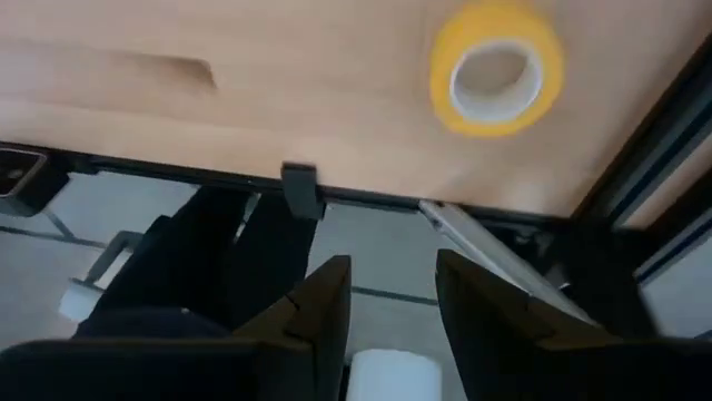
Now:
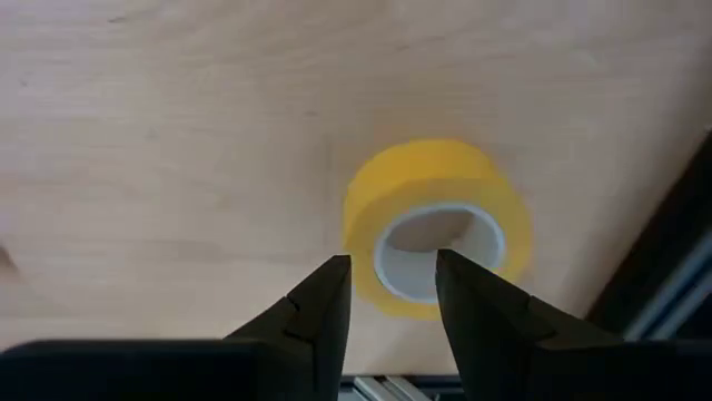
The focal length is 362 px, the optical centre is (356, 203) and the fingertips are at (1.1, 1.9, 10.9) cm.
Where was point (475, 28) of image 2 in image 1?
out of view
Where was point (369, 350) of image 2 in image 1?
[436, 179]
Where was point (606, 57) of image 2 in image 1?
out of view
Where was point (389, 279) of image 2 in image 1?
[462, 104]
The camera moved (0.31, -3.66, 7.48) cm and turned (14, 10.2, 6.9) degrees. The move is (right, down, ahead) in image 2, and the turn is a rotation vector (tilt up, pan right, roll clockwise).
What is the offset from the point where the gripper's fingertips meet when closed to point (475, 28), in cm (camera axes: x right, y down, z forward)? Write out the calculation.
In image 1: out of view, so can't triangulate
Depth by eye ≈ 10.0 cm
Right of the camera = (x - centre x) × depth / focal length = (475 - 356) × 10.0 / 362 = 3.3 cm
Down from the camera = (y - centre y) × depth / focal length = (28 - 203) × 10.0 / 362 = -4.8 cm
Offset = (right, down, depth) - fingertips = (3.3, -4.8, 10.0) - (1.1, 1.9, 10.9) = (2.2, -6.7, -0.9) cm
Between the fingers? no
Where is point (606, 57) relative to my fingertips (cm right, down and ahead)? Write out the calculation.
In image 1: out of view, so can't triangulate
Depth by eye ≈ 10.6 cm
Right of the camera = (x - centre x) × depth / focal length = (606 - 356) × 10.6 / 362 = 7.3 cm
Down from the camera = (y - centre y) × depth / focal length = (57 - 203) × 10.6 / 362 = -4.3 cm
Offset = (right, down, depth) - fingertips = (7.3, -4.3, 10.6) - (1.1, 1.9, 10.9) = (6.2, -6.2, -0.3) cm
Between the fingers? no
